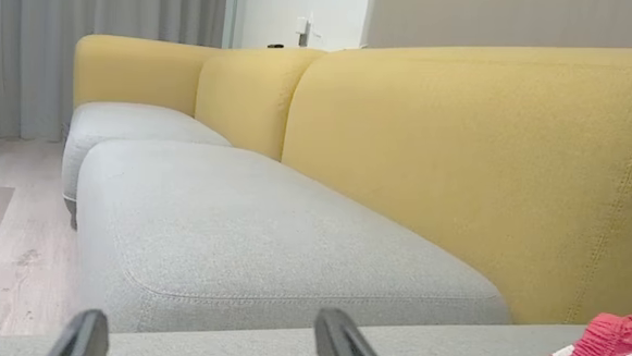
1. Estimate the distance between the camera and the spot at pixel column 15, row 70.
About 3.09 m.
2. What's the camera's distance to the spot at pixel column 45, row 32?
About 3.13 m.
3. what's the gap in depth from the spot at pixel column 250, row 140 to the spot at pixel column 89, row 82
About 0.65 m.
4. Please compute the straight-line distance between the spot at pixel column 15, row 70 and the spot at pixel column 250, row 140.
About 2.02 m.
